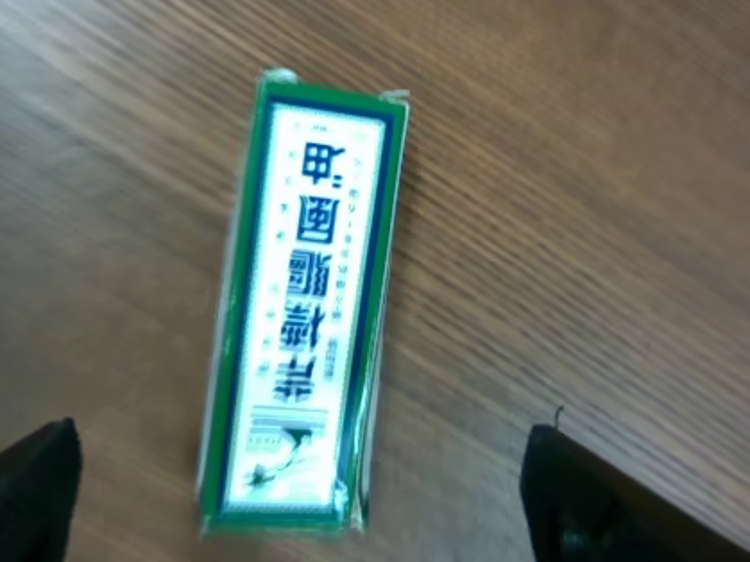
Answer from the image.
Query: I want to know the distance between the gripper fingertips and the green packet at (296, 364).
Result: roughly 2.7 cm
